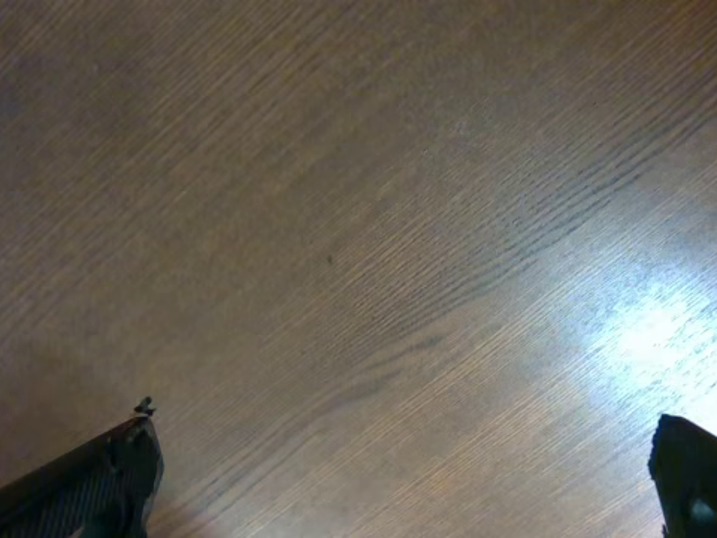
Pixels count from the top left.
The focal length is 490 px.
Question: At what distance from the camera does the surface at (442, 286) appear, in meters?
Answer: 0.296

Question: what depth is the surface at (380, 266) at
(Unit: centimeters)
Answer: 29.4

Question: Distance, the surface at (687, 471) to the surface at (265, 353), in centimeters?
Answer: 25.6

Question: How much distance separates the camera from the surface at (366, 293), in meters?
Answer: 0.298

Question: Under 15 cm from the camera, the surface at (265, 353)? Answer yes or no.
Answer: no

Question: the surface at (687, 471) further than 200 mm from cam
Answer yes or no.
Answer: no

